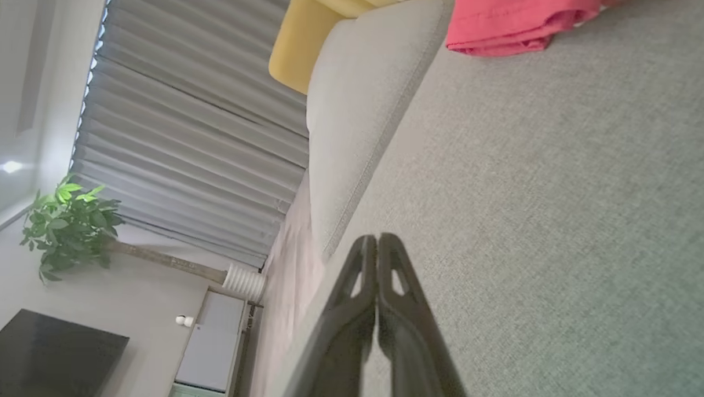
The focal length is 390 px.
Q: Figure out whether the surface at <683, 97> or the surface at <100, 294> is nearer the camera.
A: the surface at <683, 97>
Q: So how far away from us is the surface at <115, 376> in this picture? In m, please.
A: 2.57 metres
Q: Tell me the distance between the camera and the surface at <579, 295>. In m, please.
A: 0.15 metres
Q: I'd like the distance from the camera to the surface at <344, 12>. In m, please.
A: 1.93 metres
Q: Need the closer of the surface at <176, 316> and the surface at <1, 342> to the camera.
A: the surface at <1, 342>
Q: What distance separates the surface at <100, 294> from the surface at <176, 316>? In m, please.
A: 0.61 metres
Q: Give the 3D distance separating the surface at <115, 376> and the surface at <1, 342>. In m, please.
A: 0.68 metres
